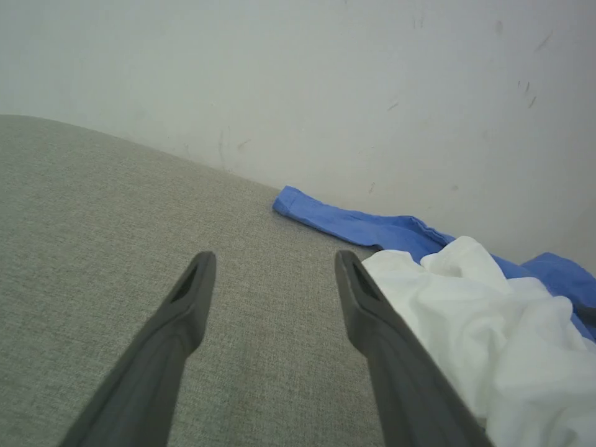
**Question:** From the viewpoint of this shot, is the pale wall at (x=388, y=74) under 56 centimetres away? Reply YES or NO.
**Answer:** YES.

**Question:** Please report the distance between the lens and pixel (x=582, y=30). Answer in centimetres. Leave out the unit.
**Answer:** 37

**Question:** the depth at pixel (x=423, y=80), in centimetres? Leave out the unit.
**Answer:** 42

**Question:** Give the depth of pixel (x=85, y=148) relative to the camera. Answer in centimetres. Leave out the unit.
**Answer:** 33

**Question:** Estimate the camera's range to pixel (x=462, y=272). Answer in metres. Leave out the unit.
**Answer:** 0.23

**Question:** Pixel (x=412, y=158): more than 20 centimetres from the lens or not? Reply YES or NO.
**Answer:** YES.

